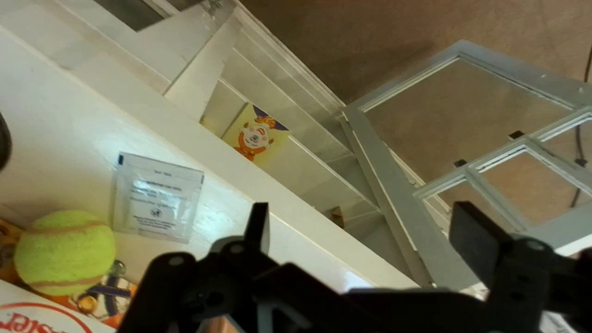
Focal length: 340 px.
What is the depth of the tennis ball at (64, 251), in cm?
24.6
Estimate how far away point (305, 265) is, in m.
0.328
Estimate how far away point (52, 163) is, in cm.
25.4
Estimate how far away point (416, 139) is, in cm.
147.4
